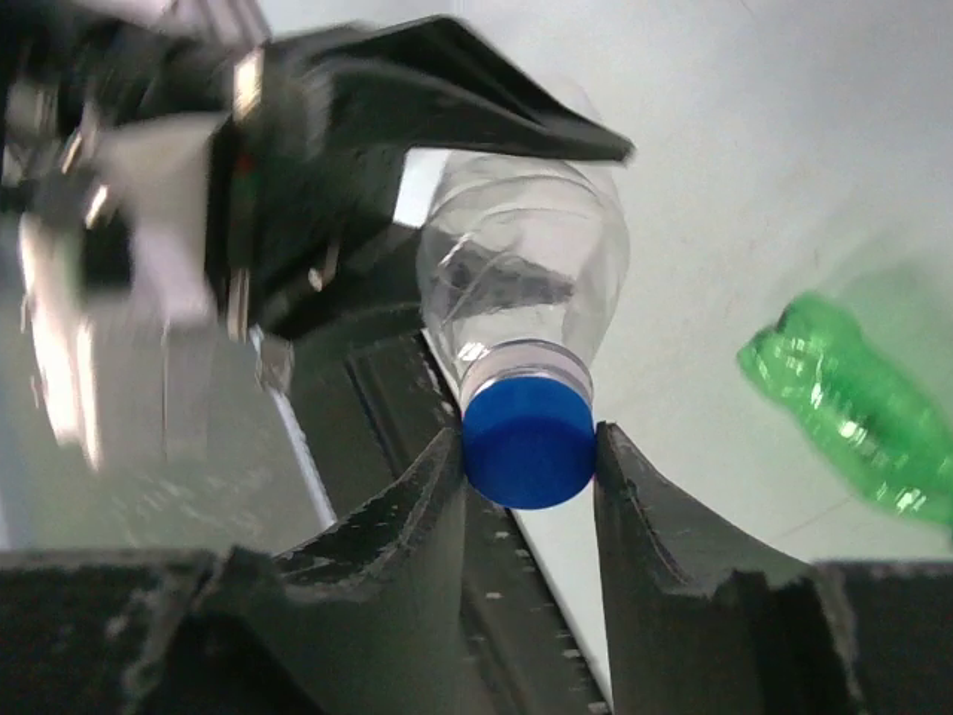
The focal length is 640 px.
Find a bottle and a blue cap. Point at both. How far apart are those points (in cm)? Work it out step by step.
Bottle: pixel (877, 425), depth ~ 30.7 cm
Blue cap: pixel (530, 446), depth ~ 12.9 cm
Offset across the image ~ 16.7 cm
Depth offset = 30.7 - 12.9 = 17.8 cm
Distance = sqrt(offset across the image**2 + depth offset**2) = sqrt(16.7**2 + 17.8**2) = 24.4 cm
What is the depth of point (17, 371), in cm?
63.8
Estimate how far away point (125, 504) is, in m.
0.546
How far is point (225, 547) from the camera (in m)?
0.494
